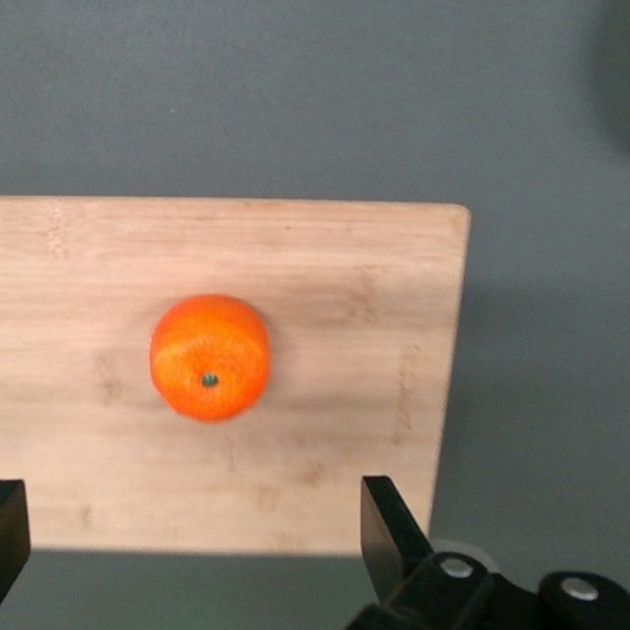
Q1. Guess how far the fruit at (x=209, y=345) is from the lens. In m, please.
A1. 0.294 m

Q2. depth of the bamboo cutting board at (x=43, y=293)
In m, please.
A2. 0.343 m

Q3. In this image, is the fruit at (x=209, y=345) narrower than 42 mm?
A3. no

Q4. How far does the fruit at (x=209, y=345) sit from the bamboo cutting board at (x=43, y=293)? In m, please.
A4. 0.116 m

